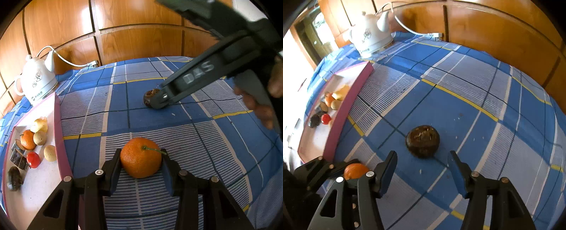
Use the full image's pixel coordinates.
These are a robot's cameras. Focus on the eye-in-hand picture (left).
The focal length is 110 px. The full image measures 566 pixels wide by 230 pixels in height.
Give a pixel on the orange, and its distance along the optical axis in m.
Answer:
[141,157], 0.088 m

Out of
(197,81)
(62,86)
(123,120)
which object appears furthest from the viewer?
(62,86)

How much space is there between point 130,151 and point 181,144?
0.070 meters

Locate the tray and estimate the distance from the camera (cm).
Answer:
[58,124], 14.9 cm

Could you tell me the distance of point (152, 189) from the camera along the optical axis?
3.70 inches

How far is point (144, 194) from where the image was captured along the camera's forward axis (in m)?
0.091

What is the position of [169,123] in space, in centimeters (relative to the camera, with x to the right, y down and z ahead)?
(4.3, 0.0, 15.7)

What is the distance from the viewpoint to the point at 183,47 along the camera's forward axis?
0.406 meters

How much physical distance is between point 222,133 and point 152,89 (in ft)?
0.542

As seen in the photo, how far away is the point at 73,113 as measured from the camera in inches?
7.39

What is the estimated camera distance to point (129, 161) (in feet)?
0.294

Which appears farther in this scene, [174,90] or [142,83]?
[142,83]

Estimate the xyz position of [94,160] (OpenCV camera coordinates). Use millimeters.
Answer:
(-56, 47, 120)

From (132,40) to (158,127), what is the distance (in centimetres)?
42.2

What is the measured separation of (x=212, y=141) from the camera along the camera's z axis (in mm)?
126

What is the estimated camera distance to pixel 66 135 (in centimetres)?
15.0

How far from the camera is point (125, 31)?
1.080 ft

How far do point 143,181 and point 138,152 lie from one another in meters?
0.038

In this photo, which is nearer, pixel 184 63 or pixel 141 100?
pixel 141 100
